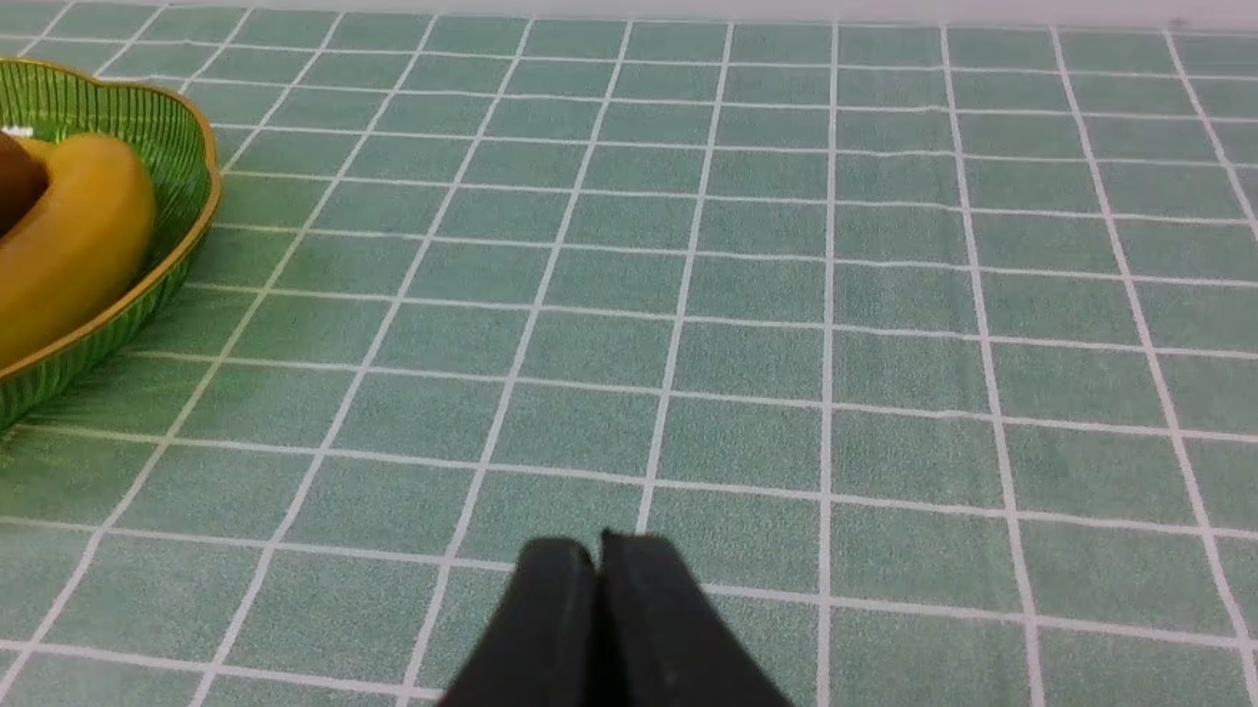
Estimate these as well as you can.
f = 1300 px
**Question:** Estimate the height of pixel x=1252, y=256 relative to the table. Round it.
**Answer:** About 0 cm

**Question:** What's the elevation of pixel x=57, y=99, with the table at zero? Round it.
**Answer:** About 3 cm

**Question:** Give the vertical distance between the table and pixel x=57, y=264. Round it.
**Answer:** About 3 cm

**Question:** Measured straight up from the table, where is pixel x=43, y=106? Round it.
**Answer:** About 3 cm

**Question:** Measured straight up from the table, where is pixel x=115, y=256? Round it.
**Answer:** About 3 cm

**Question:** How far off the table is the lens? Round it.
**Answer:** About 25 cm

